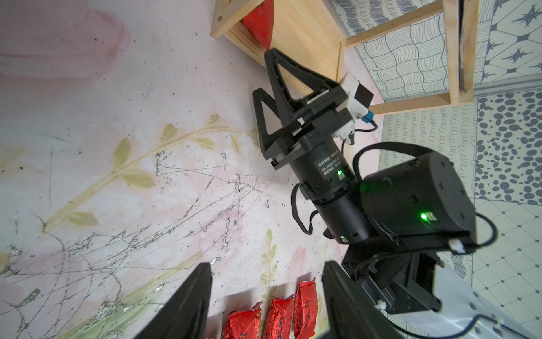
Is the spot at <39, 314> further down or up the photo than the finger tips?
Down.
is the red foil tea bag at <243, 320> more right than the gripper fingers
No.
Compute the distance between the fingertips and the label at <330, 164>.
12.8cm.
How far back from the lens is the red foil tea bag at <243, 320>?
25.6cm.
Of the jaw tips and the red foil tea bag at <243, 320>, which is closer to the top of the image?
The jaw tips.
